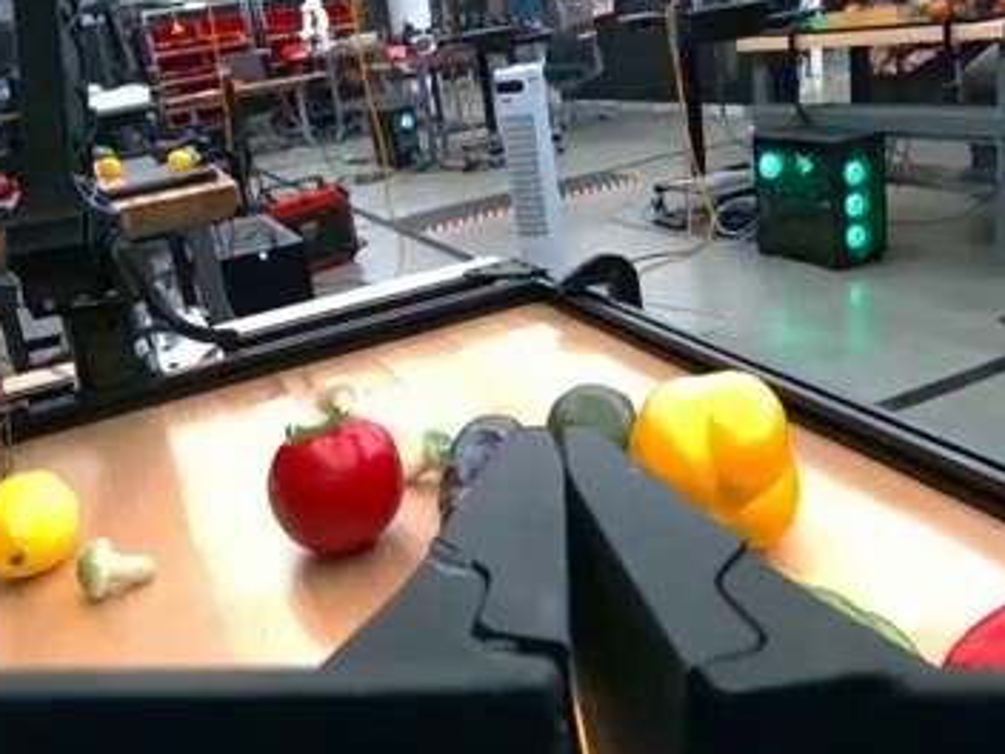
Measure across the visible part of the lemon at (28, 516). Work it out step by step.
True size ≈ 5.5 cm
Edges: (28, 472), (28, 575)
Size in the image = 575 - 472 = 103 px
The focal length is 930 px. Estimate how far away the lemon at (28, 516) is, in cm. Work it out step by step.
Depth = focal length * true size / size in the image = 930 * 5.5 / 103 = 49.7 cm
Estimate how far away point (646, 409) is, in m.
0.444
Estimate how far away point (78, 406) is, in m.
0.732
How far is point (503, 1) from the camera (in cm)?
539.6
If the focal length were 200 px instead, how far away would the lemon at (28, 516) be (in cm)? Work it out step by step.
Depth = focal length * true size / size in the image = 200 * 5.5 / 103 = 10.7 cm
